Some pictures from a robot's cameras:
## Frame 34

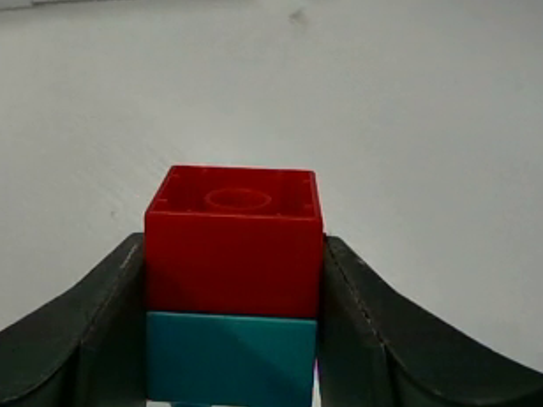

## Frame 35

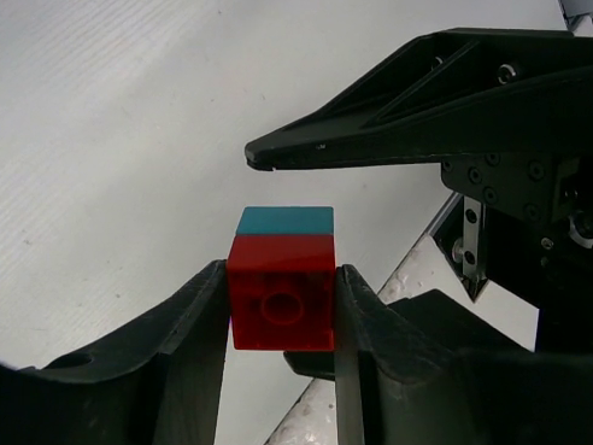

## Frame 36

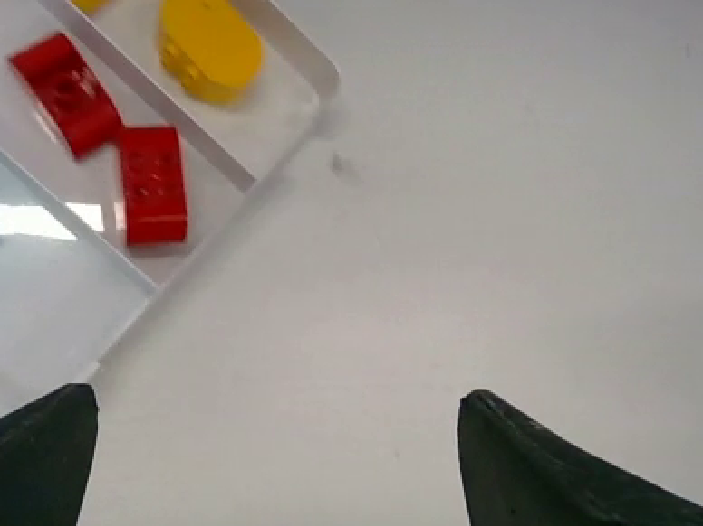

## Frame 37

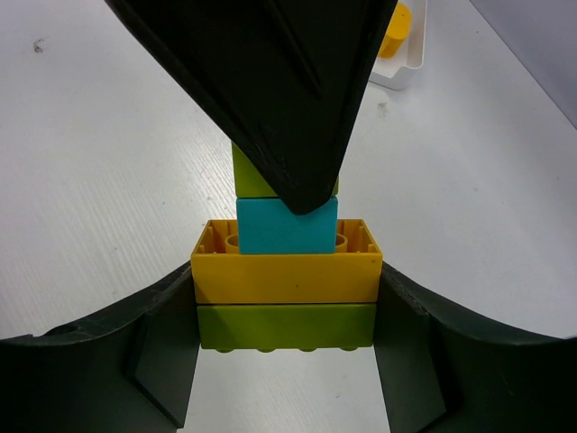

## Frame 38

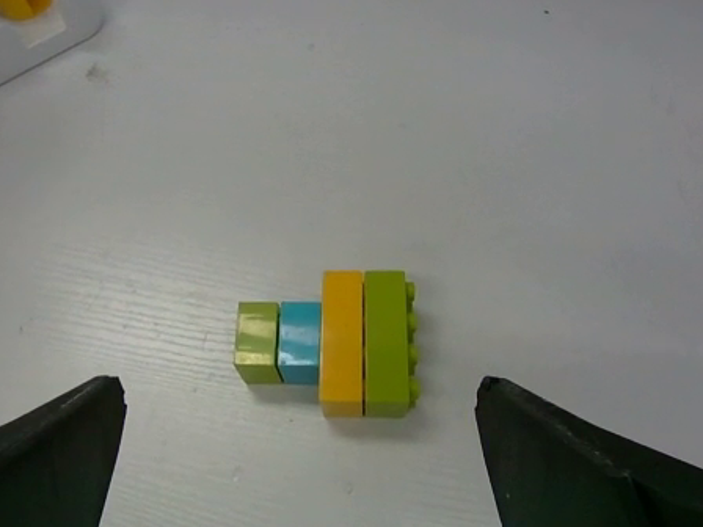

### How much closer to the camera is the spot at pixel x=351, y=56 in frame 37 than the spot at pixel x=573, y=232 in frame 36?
40.7 centimeters.

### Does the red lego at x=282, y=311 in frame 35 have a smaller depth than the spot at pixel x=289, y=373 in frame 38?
Yes.

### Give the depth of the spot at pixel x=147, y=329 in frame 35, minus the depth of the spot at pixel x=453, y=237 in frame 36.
-36.6 centimeters.

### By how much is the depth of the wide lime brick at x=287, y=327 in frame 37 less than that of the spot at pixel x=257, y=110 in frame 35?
23.8 centimeters.

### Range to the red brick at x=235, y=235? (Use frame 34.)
~12.5 centimeters.

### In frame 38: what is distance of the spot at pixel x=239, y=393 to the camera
~29.9 centimeters.

